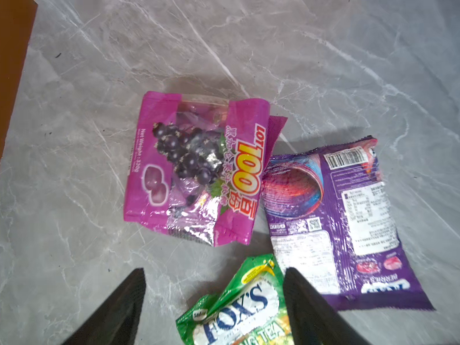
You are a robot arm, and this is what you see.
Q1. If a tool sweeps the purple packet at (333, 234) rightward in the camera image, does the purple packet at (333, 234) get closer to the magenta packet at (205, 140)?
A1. No

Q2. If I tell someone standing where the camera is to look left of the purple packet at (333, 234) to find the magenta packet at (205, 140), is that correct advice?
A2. Yes

